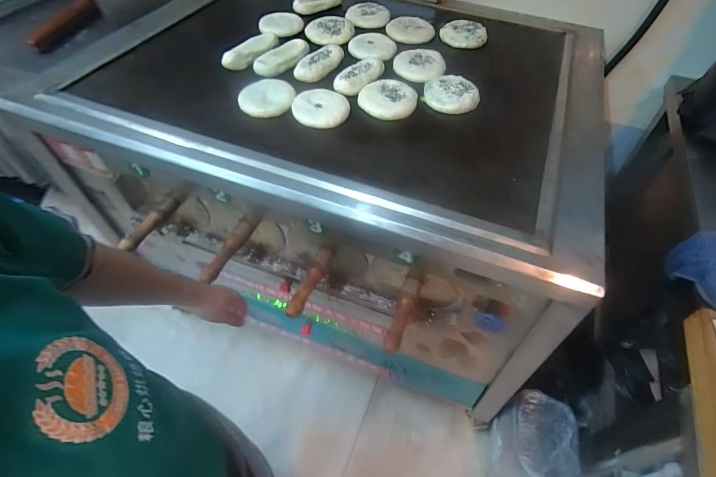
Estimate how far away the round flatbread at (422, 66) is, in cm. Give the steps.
Edge pixels: (392, 66), (446, 66)
Real span ≈ 12.6 cm
Span in pixels = 446 − 392 = 54 px
Focal length ≈ 400 px
Depth = focal length × real span / span in pixels = 400 × 12.6 / 54 = 93.3 cm
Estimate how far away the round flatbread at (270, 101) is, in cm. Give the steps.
Edge pixels: (237, 98), (294, 98)
Real span ≈ 11.9 cm
Span in pixels = 294 − 237 = 57 px
Depth = focal length × real span / span in pixels = 400 × 11.9 / 57 = 83.5 cm
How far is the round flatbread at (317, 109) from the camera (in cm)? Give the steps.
Edge pixels: (291, 108), (350, 108)
Real span ≈ 12.1 cm
Span in pixels = 350 − 291 = 59 px
Depth = focal length × real span / span in pixels = 400 × 12.1 / 59 = 82.0 cm
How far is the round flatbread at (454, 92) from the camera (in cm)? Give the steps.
Edge pixels: (422, 95), (479, 95)
Real span ≈ 12.4 cm
Span in pixels = 479 − 422 = 57 px
Depth = focal length × real span / span in pixels = 400 × 12.4 / 57 = 87.0 cm
